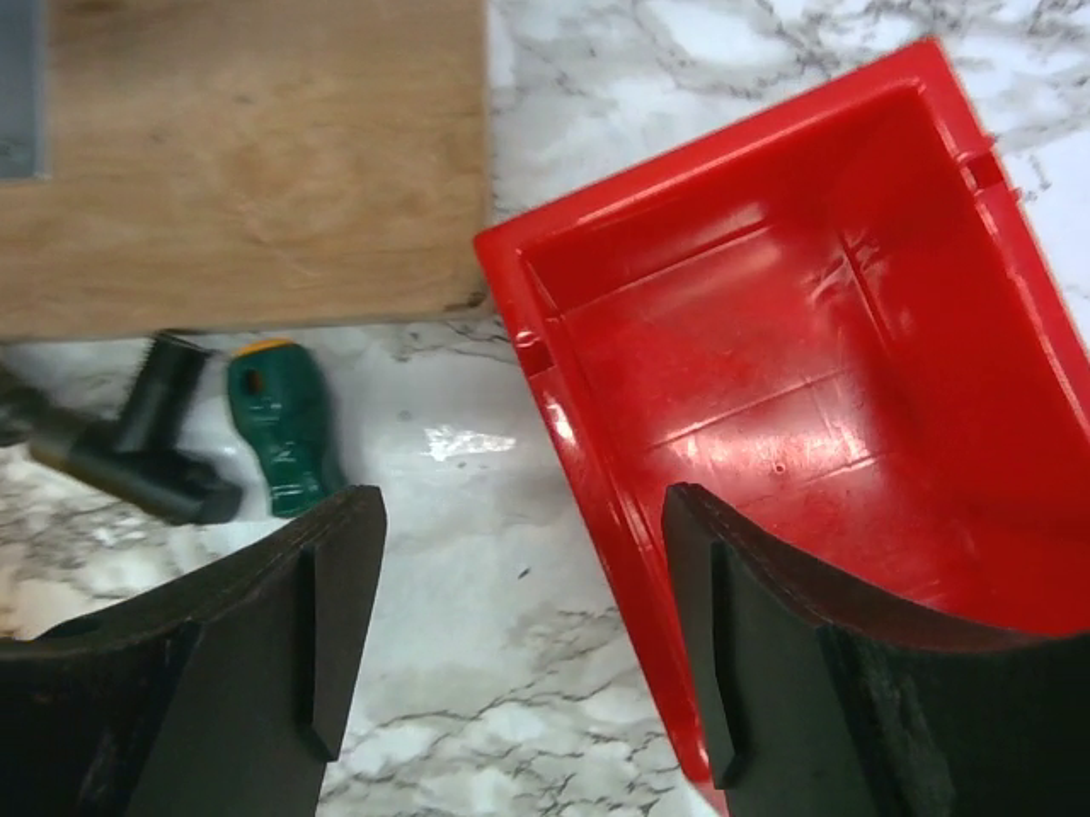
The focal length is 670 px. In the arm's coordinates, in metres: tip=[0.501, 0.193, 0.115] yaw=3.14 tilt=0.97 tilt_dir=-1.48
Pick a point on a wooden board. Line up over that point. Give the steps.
Wooden board: at (269, 162)
Where the gripper would land: (565, 491)
Gap right in the picture ≈ -0.104 m
Gap up in the picture ≈ 0.120 m
Picture right, in the arm's axes = (cos(yaw), sin(yaw)) = (cos(3.14), sin(3.14)) = (-1.000, 0.002)
Picture up, in the arm's axes = (-sin(yaw), cos(yaw)) = (-0.002, -1.000)
Move = gap right · picture right + gap up · picture up = -0.104 · (-1.000, 0.002) + 0.120 · (-0.002, -1.000) = (0.104, -0.120) m
Target = tip + move = (0.501, 0.193) + (0.104, -0.120) = (0.605, 0.073) m
Length of the move = √(0.104² + (-0.120)²) = 0.159 m
Lined up to begin with (within 0.02 m)? 0.159 ≥ 0.02, so no
